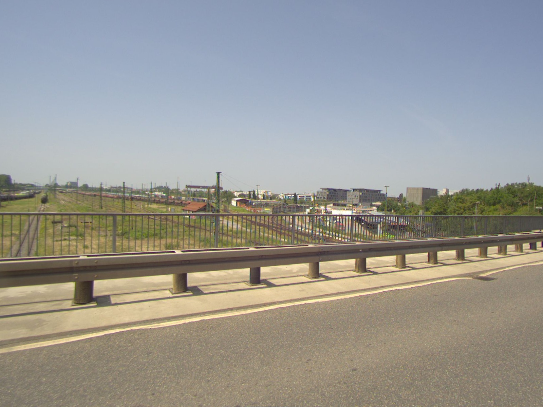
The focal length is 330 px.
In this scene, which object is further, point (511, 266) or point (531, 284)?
point (511, 266)

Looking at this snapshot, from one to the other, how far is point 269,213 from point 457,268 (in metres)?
4.84

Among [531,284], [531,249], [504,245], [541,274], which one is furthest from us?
[504,245]

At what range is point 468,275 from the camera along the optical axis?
7.69 metres

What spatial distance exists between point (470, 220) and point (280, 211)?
35.6 ft

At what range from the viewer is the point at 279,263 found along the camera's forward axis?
5863mm

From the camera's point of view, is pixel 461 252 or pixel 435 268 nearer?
pixel 435 268

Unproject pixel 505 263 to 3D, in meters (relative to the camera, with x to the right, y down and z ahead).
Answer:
(6.52, 1.59, 9.28)

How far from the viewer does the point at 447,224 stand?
14349 mm

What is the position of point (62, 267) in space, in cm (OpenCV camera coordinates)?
(-2515, 737, 4028)

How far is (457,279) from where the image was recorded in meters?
7.11

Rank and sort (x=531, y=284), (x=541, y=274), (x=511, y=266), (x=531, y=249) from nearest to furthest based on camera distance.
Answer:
(x=531, y=284)
(x=541, y=274)
(x=511, y=266)
(x=531, y=249)

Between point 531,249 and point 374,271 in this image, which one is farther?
point 531,249

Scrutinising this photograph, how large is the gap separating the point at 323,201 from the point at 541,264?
5190 cm

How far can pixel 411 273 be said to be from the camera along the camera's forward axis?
7282mm

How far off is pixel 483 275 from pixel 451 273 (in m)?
0.80

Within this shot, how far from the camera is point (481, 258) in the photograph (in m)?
9.42

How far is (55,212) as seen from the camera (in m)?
6.68

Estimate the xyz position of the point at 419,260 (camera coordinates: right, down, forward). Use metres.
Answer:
(3.82, 1.42, 8.59)

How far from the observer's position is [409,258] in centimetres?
887

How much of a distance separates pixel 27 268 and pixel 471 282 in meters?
49.4

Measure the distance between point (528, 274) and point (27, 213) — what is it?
438 inches

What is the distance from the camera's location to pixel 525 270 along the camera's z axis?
851 cm
